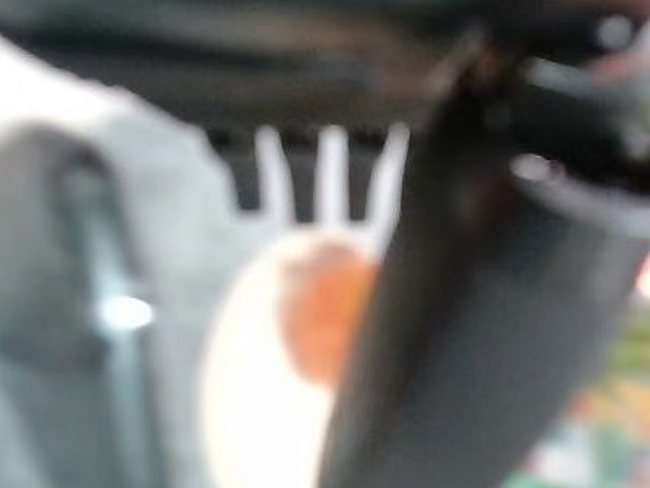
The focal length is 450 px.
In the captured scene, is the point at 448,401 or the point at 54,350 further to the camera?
the point at 54,350

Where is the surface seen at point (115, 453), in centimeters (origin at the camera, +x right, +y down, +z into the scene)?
(-8.3, 8.3, 17.7)

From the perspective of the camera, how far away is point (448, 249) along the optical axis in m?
0.061

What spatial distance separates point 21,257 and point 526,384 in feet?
0.613

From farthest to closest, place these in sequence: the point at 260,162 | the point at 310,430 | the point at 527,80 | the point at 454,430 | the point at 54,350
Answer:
the point at 310,430
the point at 54,350
the point at 260,162
the point at 454,430
the point at 527,80

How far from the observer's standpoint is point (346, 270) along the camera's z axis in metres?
0.292

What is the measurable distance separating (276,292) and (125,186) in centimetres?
9.4

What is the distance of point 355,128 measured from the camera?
7.6 centimetres

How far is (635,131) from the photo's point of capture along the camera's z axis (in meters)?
0.052

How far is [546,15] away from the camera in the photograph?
47 mm

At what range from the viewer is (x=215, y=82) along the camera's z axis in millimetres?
63

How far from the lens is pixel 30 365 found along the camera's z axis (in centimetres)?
16.7

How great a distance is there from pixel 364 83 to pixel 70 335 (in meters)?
0.166

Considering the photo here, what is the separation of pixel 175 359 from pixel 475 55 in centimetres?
18.8

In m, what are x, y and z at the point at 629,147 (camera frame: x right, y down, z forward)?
(0.036, -0.011, 0.052)

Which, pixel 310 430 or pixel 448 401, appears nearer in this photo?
pixel 448 401

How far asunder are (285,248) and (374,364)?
185mm

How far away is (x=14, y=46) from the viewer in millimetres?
59

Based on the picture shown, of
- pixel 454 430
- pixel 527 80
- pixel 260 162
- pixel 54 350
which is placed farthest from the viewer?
pixel 54 350

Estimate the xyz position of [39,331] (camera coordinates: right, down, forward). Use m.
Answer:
(-0.108, 0.033, 0.172)

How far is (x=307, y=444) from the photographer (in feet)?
0.853

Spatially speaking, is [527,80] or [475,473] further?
[475,473]

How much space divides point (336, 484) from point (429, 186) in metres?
0.070
